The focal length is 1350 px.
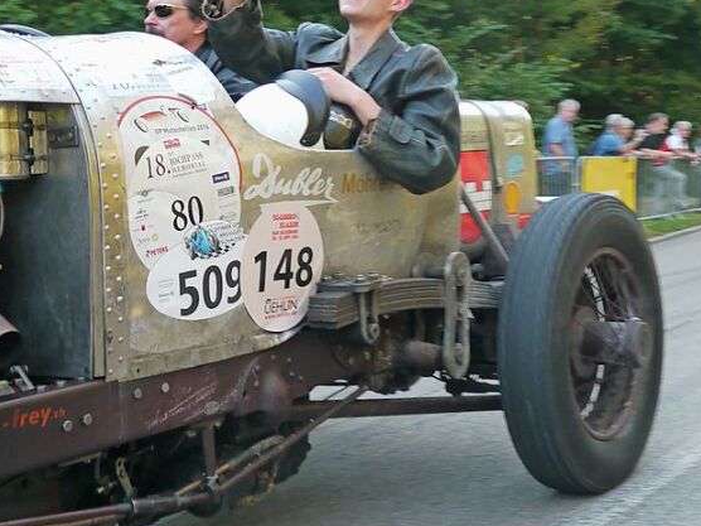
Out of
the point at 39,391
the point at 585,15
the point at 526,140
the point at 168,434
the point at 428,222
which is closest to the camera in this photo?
the point at 39,391

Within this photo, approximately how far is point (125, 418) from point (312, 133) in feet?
3.55

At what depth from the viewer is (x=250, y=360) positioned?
381 centimetres

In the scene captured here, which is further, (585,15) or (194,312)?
(585,15)

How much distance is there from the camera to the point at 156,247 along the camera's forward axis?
3.37 m

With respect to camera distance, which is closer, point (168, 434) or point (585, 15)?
point (168, 434)

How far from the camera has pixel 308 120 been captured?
3922 millimetres

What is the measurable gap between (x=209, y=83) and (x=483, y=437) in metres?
2.78

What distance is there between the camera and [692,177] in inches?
803

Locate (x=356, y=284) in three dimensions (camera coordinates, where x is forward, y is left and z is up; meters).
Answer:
(4.09, -0.02, -0.06)

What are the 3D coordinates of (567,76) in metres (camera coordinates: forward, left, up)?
(22.15, -3.57, 3.06)

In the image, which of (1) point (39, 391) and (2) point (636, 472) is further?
(2) point (636, 472)

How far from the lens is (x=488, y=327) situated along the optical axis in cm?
485

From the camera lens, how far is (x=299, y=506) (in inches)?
191

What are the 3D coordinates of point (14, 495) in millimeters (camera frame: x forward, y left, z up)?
(3318, 827, -571)

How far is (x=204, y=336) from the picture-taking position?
3592 mm

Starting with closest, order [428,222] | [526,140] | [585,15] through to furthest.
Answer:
[428,222]
[526,140]
[585,15]

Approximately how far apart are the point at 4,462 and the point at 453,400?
2132 millimetres

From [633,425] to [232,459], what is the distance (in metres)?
1.79

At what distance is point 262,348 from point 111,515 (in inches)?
28.0

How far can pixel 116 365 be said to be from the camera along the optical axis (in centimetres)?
330

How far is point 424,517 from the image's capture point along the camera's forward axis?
4677 mm

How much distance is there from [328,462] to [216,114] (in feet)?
7.48
